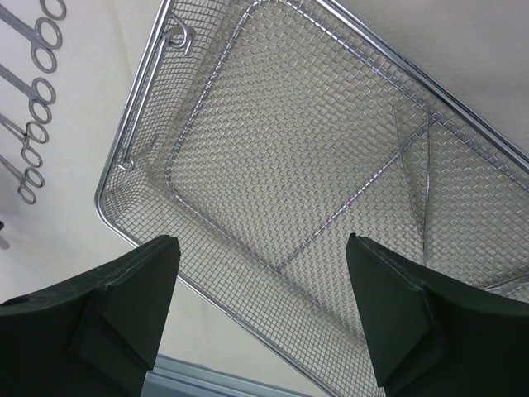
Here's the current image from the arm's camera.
Q: How far forward, along the gripper's axis, is the laid-out scissors at (34,35) from the tips of the jaws? (Unit: meters) Roughly is fine. Digits only.
A: 0.24
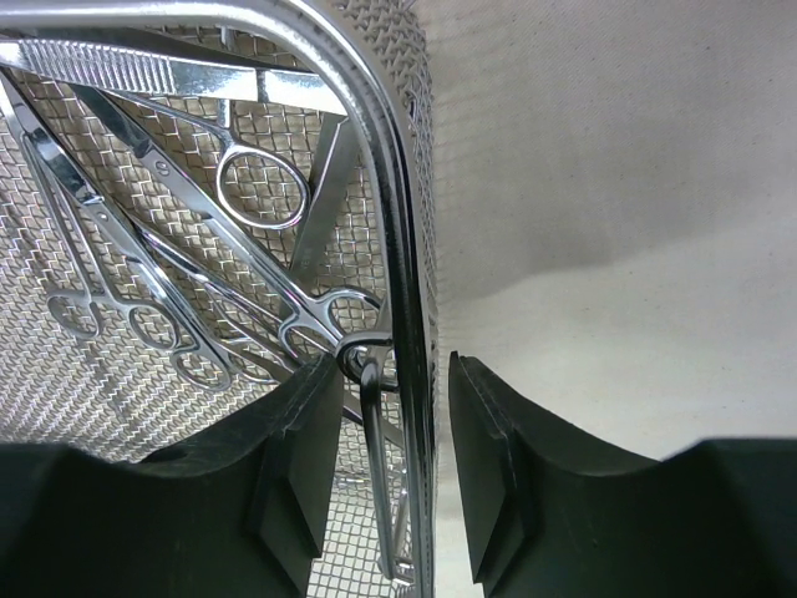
Q: How far forward, along the gripper's axis, is the laid-out scissors at (26,125) from the tips of the jaws? (Unit: meters) Roughly is fine. Digits only.
A: 0.06
